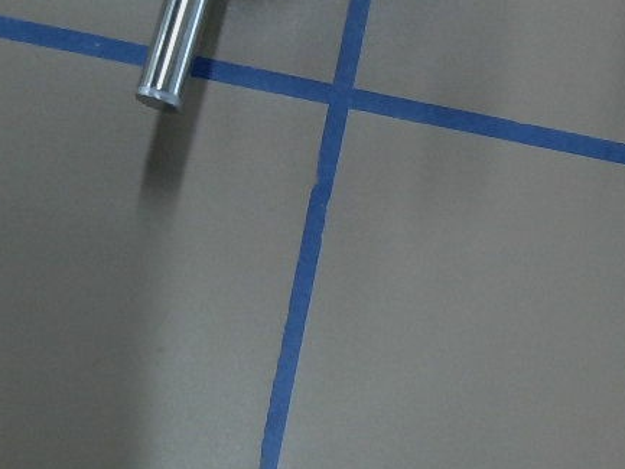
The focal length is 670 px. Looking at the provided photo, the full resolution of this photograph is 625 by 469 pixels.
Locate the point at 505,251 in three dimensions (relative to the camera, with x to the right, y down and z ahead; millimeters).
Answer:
(96, 9, 337)

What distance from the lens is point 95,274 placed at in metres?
0.317

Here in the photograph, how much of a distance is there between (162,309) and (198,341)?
23mm

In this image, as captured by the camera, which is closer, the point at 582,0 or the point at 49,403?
the point at 49,403

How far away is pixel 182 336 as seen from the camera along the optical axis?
12.67 inches

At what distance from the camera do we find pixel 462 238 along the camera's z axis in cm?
33.4

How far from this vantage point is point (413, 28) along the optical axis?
329 mm

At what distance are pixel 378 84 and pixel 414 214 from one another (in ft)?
0.215

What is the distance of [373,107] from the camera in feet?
1.075

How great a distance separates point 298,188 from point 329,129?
0.107 feet

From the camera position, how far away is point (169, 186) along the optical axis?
1.046 ft

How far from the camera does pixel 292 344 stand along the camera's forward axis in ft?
1.074

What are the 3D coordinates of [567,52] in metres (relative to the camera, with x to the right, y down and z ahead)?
(0.125, -0.089, 0.337)

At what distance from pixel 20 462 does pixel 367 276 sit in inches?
7.56

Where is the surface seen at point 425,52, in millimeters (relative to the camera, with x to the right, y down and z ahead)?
(54, -88, 330)

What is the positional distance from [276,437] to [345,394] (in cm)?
4.1

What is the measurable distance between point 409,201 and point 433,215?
0.014 m

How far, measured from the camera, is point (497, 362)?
33.8cm

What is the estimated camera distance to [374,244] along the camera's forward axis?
33.0 cm
